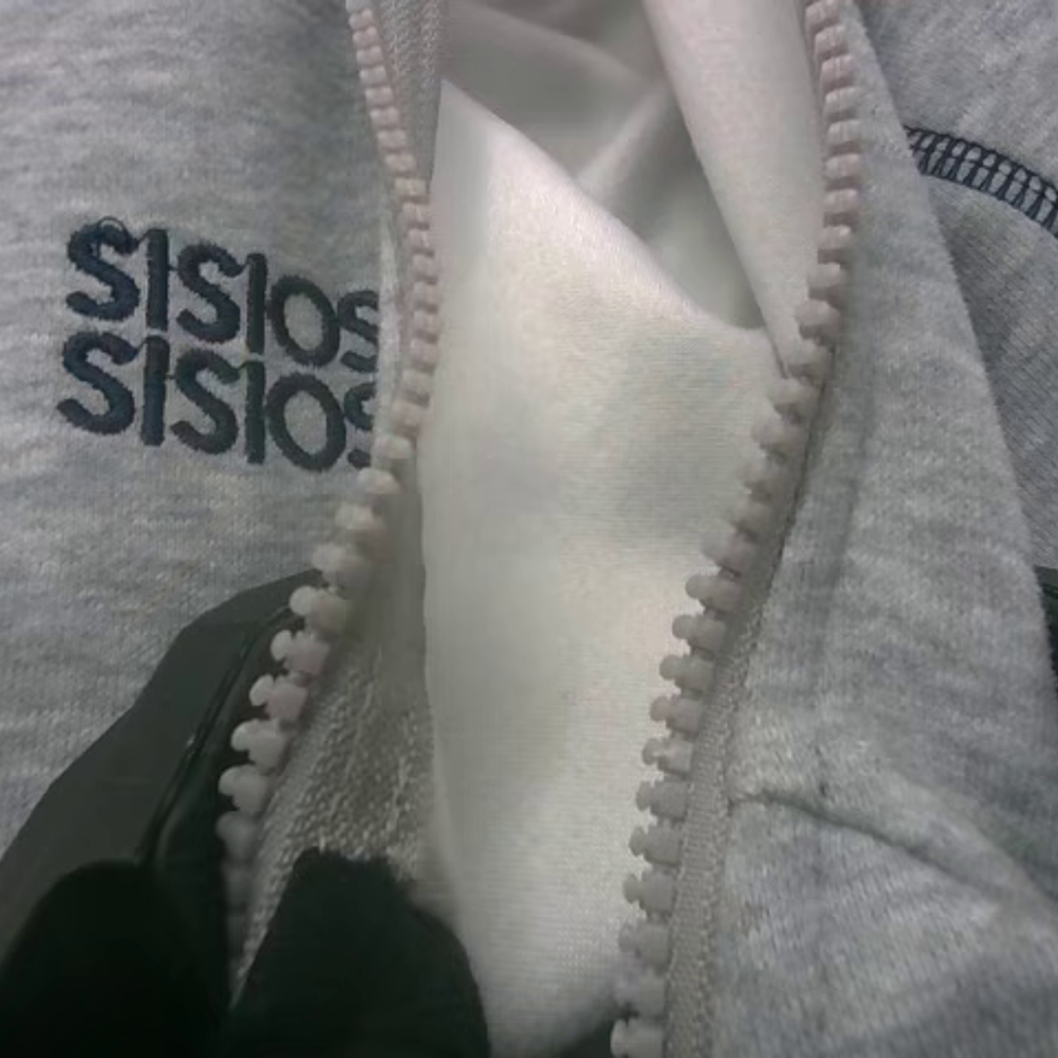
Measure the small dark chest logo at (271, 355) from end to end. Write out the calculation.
True size ≈ 3.0 cm
Edge pixels: (93, 326), (374, 373)
Size in pixels = sqrt((374 - 93)^2 + (373 - 326)^2) = 285 px
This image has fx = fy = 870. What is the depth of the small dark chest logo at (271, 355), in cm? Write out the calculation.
Depth = focal length * true size / size in pixels = 870 * 3.0 / 285 = 9.2 cm
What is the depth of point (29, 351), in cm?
9.1
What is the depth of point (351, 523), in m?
0.078
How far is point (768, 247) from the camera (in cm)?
9.1
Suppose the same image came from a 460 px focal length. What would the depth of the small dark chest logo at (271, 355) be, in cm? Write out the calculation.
Depth = focal length * true size / size in pixels = 460 * 3.0 / 285 = 4.8 cm
